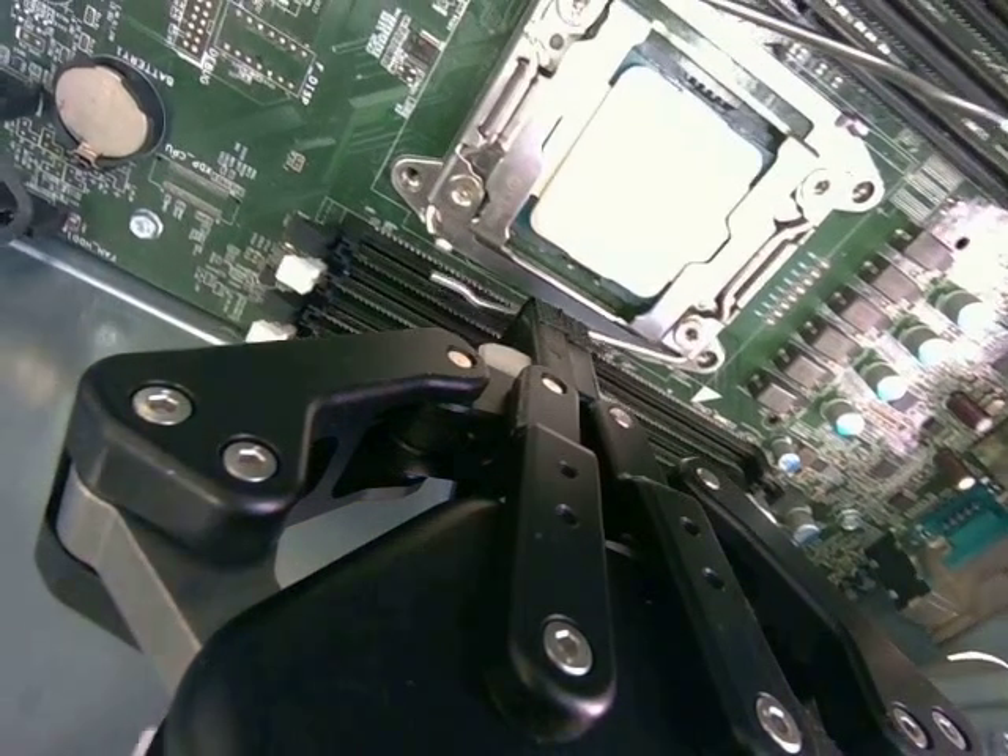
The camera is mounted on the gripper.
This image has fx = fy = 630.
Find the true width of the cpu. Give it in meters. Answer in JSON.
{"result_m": 0.044}
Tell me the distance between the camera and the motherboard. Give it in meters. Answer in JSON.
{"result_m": 0.148}
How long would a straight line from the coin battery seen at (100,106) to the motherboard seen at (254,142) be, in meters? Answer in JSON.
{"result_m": 0.033}
